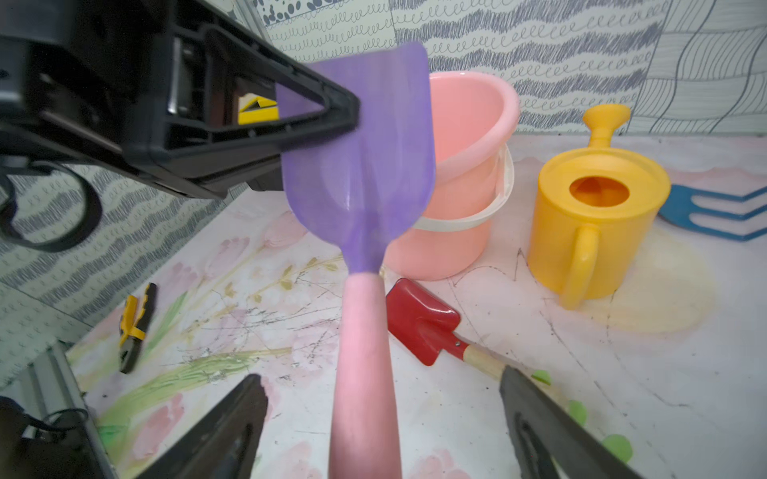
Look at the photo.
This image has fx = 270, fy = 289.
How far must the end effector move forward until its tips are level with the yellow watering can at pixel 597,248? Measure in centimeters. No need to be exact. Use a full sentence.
For the fingertips to be even with the yellow watering can at pixel 597,248, the arm must advance 13 cm.
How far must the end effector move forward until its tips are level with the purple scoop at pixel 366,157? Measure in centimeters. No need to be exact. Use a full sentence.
For the fingertips to be even with the purple scoop at pixel 366,157, the arm must advance 7 cm.
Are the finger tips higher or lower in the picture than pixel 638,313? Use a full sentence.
In the picture, the finger tips appear lower than pixel 638,313.
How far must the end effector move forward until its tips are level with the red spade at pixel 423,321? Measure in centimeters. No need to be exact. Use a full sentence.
For the fingertips to be even with the red spade at pixel 423,321, the arm must advance 18 cm.
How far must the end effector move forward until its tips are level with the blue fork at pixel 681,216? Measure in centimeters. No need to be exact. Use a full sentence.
For the fingertips to be even with the blue fork at pixel 681,216, the arm must advance 23 cm.
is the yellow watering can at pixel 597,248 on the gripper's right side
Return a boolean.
True
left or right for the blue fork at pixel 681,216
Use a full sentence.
To line up with the blue fork at pixel 681,216, the gripper must shift right.
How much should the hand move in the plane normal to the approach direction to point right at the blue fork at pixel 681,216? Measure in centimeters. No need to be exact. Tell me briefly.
Go 35 cm to the right and 4 cm down.
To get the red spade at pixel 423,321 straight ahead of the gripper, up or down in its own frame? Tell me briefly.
It's down in the gripper's frame.
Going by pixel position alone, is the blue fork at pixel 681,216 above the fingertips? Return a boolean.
True.
